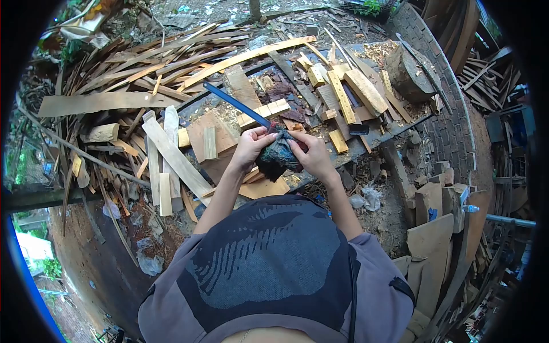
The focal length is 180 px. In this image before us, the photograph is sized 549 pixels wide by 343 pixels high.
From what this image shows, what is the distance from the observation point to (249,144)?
1.179 ft

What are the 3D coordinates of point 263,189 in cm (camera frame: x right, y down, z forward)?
(-4.2, 6.3, 77.0)

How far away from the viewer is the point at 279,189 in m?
0.783

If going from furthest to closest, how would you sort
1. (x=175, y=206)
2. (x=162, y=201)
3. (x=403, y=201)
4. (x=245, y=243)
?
(x=403, y=201)
(x=175, y=206)
(x=162, y=201)
(x=245, y=243)

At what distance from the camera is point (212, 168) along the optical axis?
694mm

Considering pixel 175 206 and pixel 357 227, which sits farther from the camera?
pixel 175 206

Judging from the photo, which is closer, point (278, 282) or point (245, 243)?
point (278, 282)

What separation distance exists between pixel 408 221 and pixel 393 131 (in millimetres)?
1212

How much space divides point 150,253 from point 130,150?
3.309 ft

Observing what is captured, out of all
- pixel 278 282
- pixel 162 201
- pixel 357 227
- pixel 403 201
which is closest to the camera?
pixel 278 282

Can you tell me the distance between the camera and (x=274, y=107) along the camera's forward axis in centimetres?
61.8

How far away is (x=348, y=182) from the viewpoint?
143.4 centimetres

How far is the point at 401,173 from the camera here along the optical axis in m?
1.353

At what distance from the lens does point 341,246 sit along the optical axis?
0.755 feet

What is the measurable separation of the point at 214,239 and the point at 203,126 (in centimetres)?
52.1

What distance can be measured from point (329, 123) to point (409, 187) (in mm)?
1329

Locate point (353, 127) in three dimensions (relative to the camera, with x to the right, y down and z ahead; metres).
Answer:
(0.396, -0.232, 0.770)

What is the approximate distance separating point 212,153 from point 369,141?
772 mm

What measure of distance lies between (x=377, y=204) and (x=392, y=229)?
41.8 cm

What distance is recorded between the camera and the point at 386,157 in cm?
142.1

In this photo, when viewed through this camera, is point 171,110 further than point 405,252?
No

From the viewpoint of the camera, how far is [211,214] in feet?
1.227

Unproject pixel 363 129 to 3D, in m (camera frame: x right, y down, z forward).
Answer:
(0.446, -0.227, 0.759)
